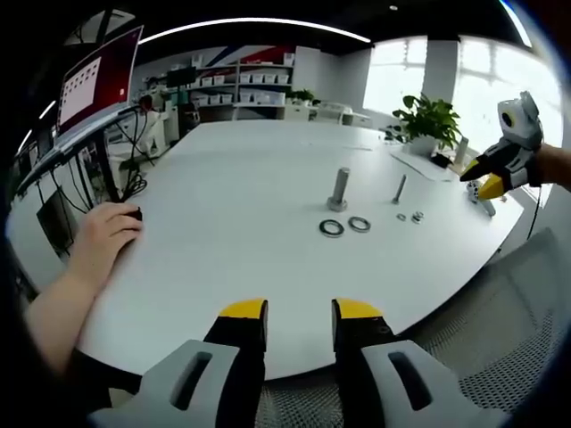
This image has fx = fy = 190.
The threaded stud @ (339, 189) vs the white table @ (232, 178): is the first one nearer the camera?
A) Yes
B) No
A
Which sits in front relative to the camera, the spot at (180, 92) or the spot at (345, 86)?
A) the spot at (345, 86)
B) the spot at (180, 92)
B
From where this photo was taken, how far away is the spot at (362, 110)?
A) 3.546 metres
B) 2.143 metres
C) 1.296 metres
A
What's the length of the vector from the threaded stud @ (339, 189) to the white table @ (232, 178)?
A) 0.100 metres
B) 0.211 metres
B
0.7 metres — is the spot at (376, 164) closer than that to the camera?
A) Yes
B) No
A
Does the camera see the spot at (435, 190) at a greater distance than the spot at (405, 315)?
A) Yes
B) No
A
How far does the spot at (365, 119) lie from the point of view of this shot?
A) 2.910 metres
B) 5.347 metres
A
